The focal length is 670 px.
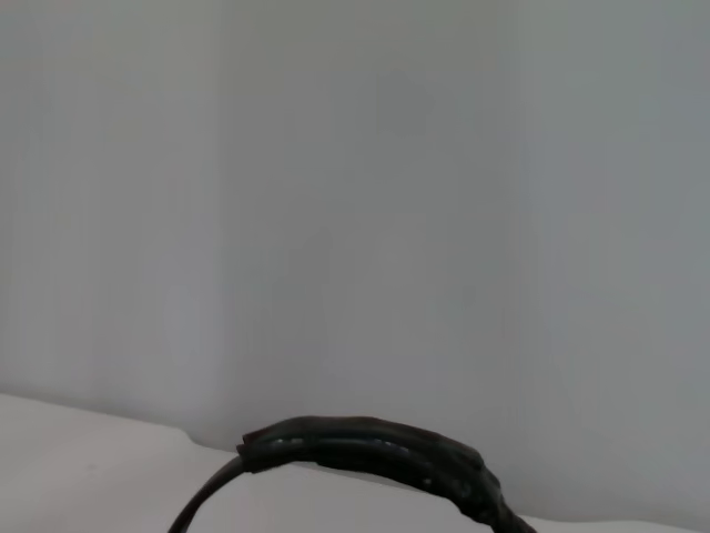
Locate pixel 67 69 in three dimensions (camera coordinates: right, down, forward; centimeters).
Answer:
(-28.3, -19.0, 65.1)

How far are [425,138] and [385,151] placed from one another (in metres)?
0.034

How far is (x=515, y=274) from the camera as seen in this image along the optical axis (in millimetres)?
472

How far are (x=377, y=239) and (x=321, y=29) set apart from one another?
0.166m

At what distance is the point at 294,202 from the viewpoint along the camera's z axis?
0.551 m

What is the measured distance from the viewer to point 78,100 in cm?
65.1

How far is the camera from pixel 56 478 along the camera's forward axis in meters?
0.525

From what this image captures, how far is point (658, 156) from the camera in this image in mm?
421

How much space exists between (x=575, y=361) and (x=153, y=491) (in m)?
0.317

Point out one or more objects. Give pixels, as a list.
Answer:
- ribbed handle (378,449)

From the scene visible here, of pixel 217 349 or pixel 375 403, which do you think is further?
pixel 217 349

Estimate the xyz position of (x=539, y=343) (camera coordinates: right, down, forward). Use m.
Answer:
(0.124, 0.053, 0.471)

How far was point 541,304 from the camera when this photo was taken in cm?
46.7

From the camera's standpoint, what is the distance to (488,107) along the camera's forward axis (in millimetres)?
464

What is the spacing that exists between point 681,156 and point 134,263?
0.479m

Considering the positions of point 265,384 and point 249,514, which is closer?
point 249,514

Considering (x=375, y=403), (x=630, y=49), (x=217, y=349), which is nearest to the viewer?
(x=630, y=49)

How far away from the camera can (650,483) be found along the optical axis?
1.473 ft
